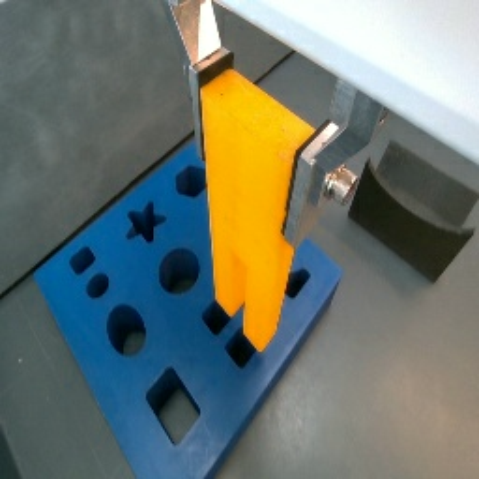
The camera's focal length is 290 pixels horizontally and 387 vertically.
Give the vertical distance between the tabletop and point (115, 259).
It's 4.9 centimeters up.
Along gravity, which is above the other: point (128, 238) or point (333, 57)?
Point (333, 57) is higher.
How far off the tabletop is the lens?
It's 30.0 centimeters up.
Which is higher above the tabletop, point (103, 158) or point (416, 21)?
Point (416, 21) is higher.
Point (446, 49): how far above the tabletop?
It's 26.9 centimeters up.
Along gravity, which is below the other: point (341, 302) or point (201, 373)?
It's point (341, 302).
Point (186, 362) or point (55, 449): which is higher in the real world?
It's point (186, 362).
